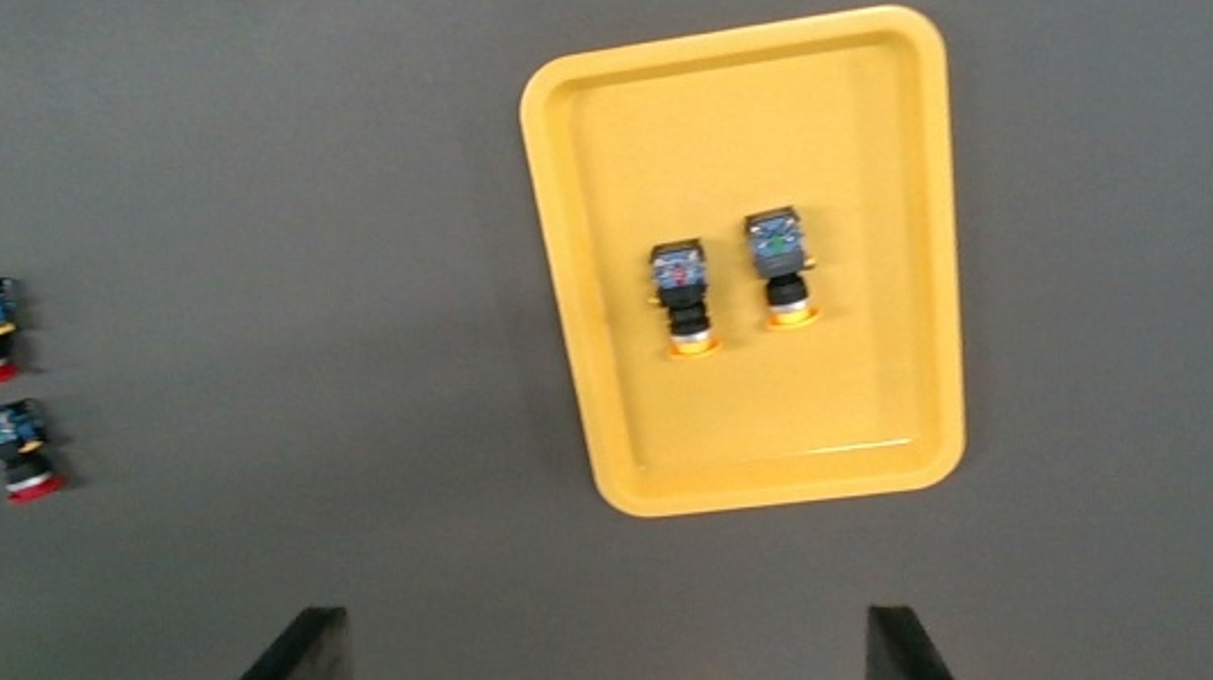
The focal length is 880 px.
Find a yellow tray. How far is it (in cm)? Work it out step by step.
Location: (661, 142)
Opposite edges: (724, 33), (796, 500)
Size in the image = sqrt((796 - 724)**2 + (500 - 33)**2) = 473 px
Actual size ~ 33.4 cm
Distance = focal length * actual size / size in the image = 880 * 33.4 / 473 = 62.1 cm
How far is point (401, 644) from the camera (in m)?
0.753
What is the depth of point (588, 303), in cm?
61.3
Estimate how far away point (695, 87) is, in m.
0.575
